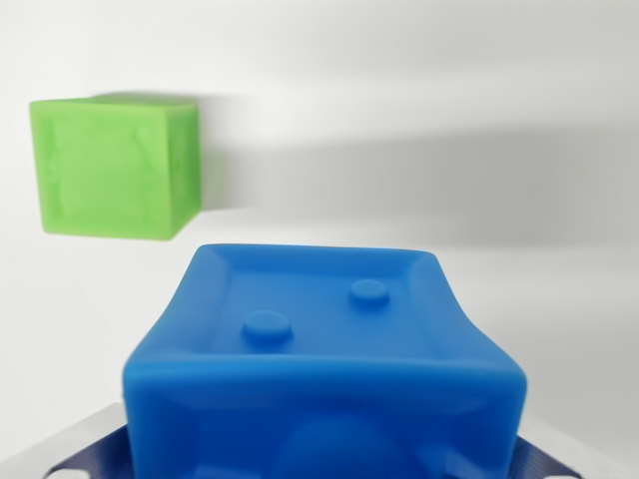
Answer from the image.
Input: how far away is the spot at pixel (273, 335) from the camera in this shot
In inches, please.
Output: around 3.0 in
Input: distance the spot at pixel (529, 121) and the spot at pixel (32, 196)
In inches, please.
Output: around 10.1 in
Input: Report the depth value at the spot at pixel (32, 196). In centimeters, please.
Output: around 26.4 cm
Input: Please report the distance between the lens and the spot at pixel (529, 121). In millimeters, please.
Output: around 252 mm
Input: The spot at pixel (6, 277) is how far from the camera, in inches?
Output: around 10.9 in
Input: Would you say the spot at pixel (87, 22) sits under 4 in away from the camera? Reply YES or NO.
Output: NO
